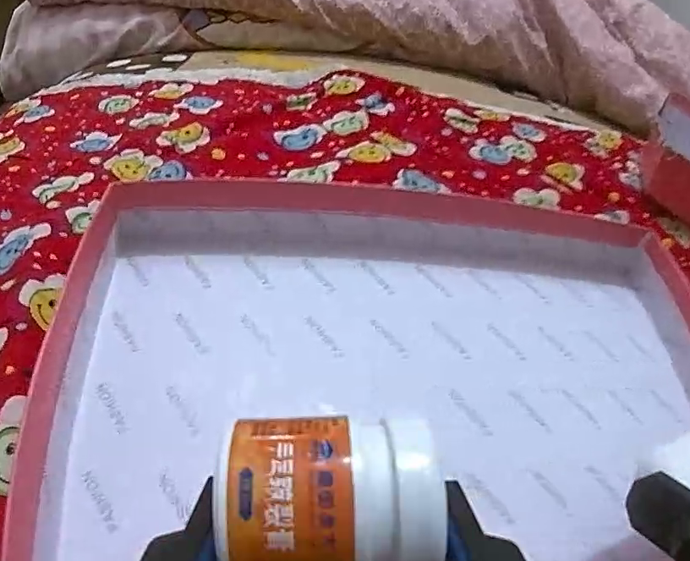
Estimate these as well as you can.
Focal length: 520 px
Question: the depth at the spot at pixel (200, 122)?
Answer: 36.8 cm

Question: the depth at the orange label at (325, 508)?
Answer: 8.5 cm

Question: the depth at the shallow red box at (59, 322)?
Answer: 15.8 cm

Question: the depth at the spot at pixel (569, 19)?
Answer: 60.8 cm

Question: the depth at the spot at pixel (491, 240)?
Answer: 25.1 cm

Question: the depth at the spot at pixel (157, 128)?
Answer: 35.6 cm

